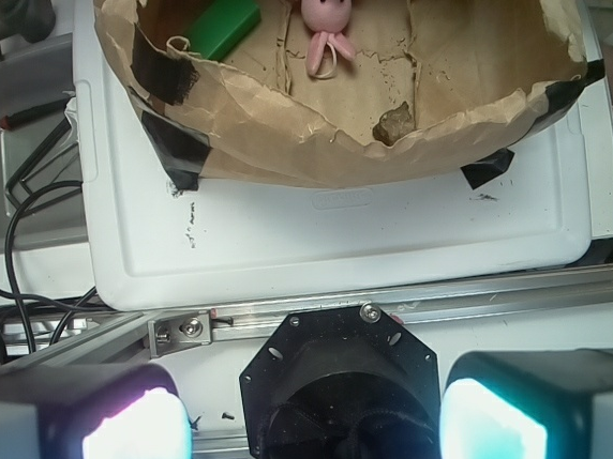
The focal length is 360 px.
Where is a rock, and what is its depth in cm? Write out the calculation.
Pixel: (397, 122)
Edge pixels: (374, 138), (410, 113)
Size in the image = √((410 - 374)² + (138 - 113)²) = 44 px
Real size ≈ 3.2 cm
Distance = focal length · real size / size in the image = 360 · 3.2 / 44 = 26.2 cm
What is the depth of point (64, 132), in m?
0.293
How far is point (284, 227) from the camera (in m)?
0.269
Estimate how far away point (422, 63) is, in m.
0.277
